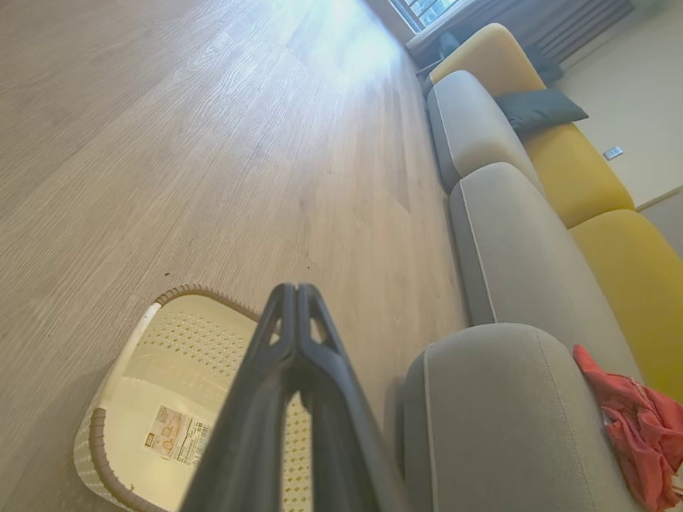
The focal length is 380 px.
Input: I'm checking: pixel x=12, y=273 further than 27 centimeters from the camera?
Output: yes
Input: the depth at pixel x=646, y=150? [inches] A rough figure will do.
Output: 95 inches
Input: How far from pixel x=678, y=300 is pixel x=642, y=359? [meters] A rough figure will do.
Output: 0.29 meters
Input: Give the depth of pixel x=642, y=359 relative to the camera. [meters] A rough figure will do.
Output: 1.47 meters
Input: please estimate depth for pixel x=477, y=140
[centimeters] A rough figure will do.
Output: 197 centimeters
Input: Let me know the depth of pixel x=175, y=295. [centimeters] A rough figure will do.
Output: 42 centimeters
